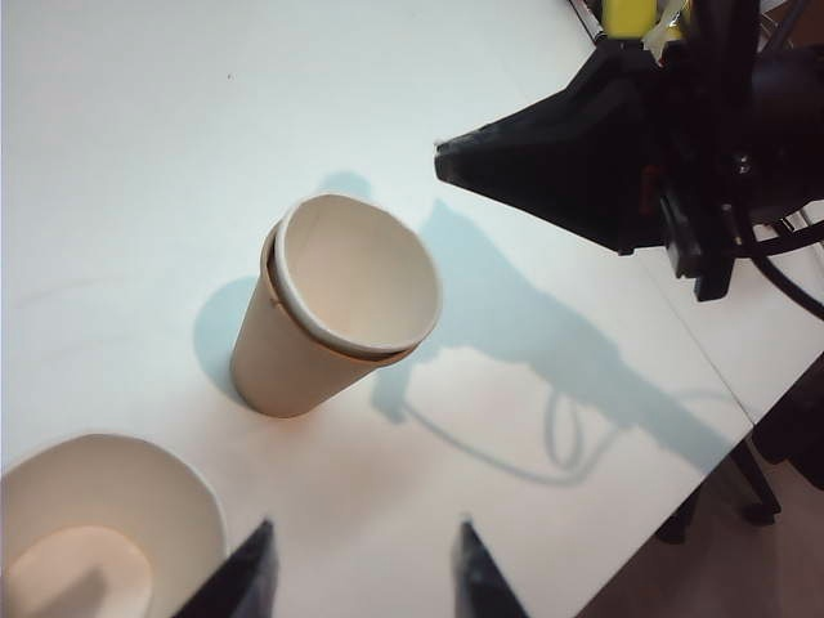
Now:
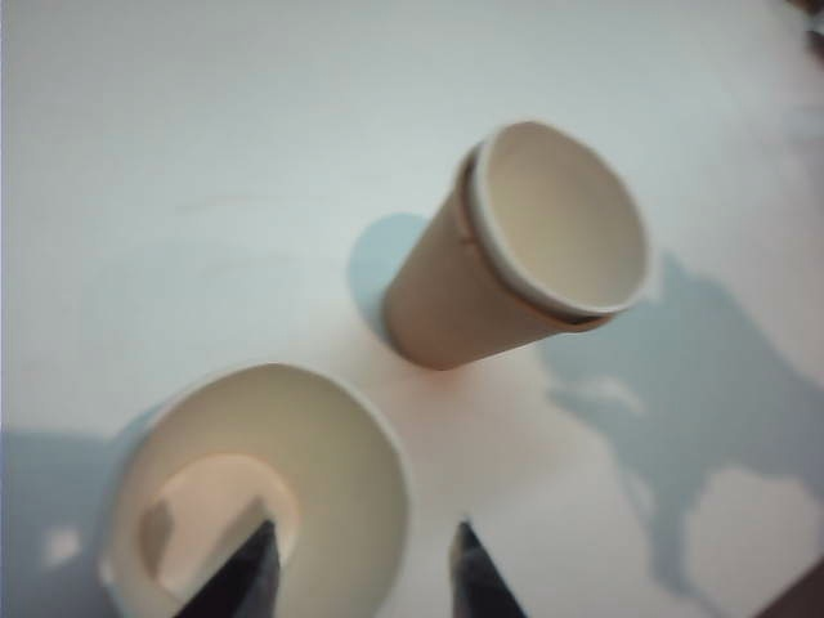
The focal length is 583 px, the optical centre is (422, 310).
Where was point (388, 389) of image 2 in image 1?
[239, 443]
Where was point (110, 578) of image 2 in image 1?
out of view
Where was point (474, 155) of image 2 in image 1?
[276, 232]
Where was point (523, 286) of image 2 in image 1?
[326, 337]
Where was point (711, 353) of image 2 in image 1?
[545, 369]
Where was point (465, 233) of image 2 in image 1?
[274, 297]
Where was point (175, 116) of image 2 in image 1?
[6, 210]
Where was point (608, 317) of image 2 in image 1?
[410, 349]
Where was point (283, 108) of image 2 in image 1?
[118, 192]
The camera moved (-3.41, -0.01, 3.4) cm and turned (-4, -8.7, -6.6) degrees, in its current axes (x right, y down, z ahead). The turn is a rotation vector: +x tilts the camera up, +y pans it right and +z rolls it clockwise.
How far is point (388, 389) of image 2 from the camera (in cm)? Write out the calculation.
Match in image 1: (239, 443)
Lens distortion: small
With the camera's turn undone = (239, 443) rotated by (4, 8.7, 6.6) degrees = (323, 381)
Disparity in x = 323 - 388 = -65 px
Pixels from centre = 323 - 422 = -99 px
Depth = (focal length * move right - pixels from centre * move ahead) / disparity = (583 * (-3.41) - (-99) * 3.4) / (-65) = (-1988.03 - (-336.6)) / (-65) = -1651.43 / (-65) = 25.4 cm
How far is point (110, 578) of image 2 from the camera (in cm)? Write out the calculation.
Match in image 1: out of view, so can't triangulate
Depth ~ 12.1 cm
